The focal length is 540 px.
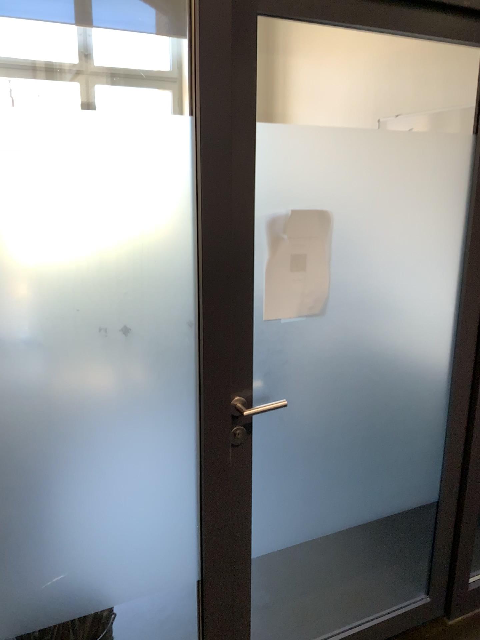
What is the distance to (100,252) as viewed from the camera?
3.96ft

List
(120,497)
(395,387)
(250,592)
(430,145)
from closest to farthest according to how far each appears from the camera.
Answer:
(120,497), (430,145), (395,387), (250,592)

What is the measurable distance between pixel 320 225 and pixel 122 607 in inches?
61.9

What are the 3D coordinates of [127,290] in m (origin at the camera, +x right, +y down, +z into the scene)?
(-0.26, -0.05, 1.25)

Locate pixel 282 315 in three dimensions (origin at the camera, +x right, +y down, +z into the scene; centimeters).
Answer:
(12, 1, 147)

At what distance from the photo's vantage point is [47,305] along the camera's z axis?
1186 millimetres

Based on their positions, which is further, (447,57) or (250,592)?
(447,57)

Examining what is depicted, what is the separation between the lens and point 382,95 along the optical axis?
3.75 m

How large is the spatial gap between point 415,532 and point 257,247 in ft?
6.05

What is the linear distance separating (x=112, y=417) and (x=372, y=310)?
809mm

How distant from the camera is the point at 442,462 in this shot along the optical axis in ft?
6.15

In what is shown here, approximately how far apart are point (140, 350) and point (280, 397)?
0.44m

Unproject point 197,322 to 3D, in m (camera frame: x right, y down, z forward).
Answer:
(-0.10, 0.02, 1.32)

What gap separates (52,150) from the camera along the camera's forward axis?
1125mm

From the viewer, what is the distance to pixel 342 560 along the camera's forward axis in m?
2.32

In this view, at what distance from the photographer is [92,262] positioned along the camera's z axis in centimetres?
121

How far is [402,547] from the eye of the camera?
2.42m

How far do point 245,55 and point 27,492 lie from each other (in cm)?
114

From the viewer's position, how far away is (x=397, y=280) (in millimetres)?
1615

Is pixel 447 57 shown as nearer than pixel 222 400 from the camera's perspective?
No

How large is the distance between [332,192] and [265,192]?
0.65ft

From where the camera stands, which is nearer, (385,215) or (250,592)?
(385,215)

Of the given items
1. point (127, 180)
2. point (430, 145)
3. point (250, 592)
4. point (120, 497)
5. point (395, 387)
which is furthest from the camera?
point (250, 592)
